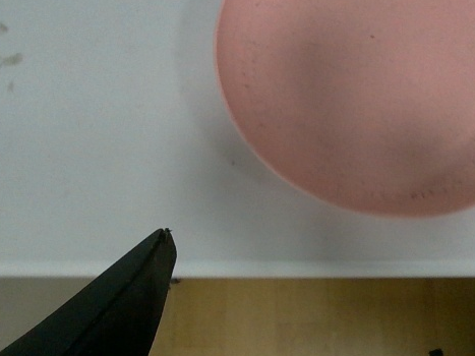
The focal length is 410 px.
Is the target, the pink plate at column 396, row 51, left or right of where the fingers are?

Right

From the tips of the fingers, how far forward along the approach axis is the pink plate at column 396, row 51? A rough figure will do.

20 centimeters

